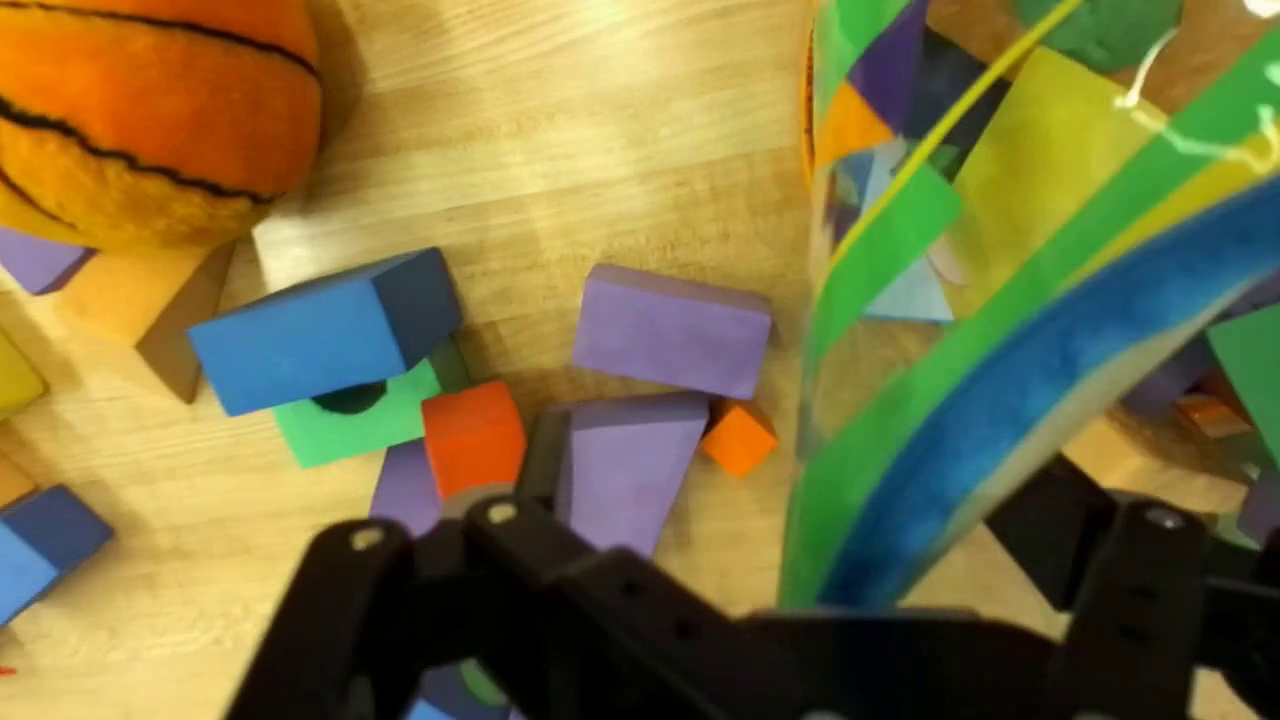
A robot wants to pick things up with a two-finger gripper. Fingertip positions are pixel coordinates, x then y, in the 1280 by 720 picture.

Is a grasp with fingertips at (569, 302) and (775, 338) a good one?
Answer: Yes

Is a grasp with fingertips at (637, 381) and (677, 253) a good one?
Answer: Yes

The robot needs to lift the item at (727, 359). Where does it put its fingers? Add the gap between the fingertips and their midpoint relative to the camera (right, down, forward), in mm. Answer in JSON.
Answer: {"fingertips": [[574, 297], [770, 343]], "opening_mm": 87, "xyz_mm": [14, -17, 316]}

